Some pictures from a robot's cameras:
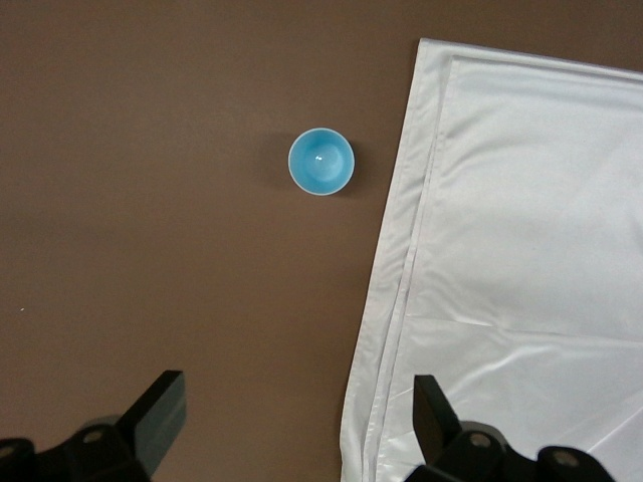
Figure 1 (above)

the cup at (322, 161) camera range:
52.7 cm.
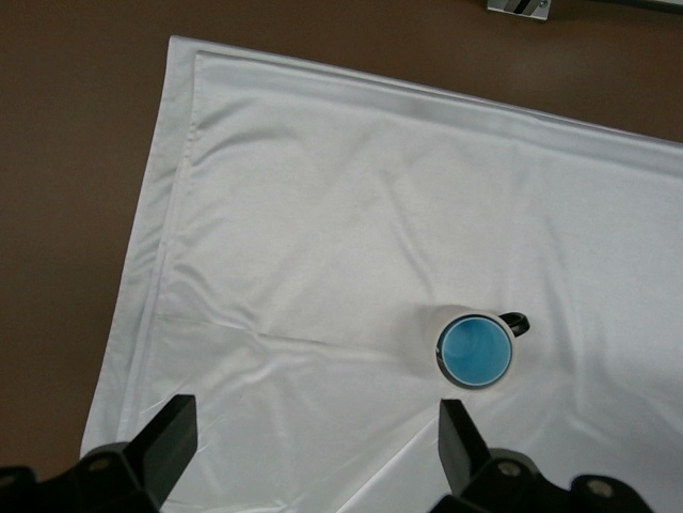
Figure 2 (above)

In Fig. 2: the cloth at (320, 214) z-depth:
54.5 cm.
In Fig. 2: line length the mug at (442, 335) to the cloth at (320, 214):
21.8 cm.
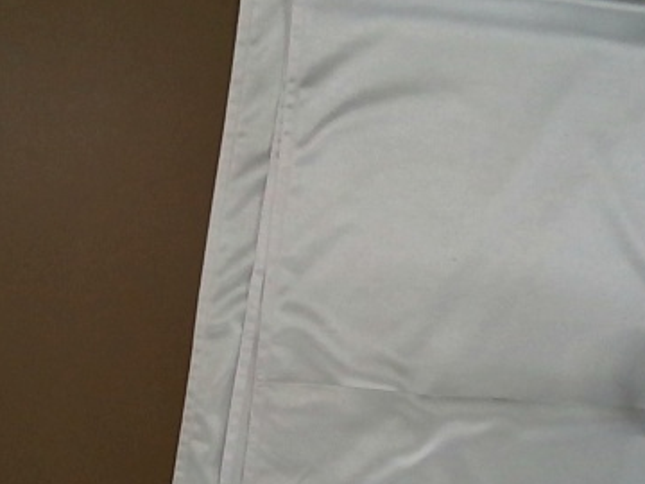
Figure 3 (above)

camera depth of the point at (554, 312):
62.6 cm.
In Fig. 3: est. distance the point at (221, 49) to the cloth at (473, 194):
24.7 cm.
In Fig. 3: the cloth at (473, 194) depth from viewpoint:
61.2 cm.
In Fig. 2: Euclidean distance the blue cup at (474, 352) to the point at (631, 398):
24.3 cm.
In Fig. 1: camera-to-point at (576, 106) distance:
49.9 cm.
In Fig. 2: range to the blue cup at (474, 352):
47.1 cm.
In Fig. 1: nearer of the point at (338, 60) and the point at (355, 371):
The point at (338, 60).
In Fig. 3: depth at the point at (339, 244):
60.3 cm.
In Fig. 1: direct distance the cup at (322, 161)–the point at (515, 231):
28.4 cm.
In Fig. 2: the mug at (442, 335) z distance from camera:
45.7 cm.
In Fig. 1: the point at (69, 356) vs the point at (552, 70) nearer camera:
The point at (552, 70).
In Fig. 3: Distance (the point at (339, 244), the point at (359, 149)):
8.2 cm.
